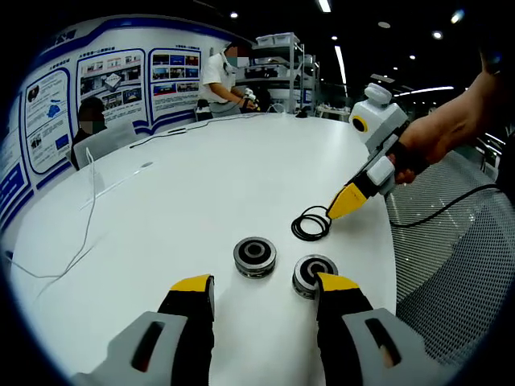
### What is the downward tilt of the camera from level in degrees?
32°

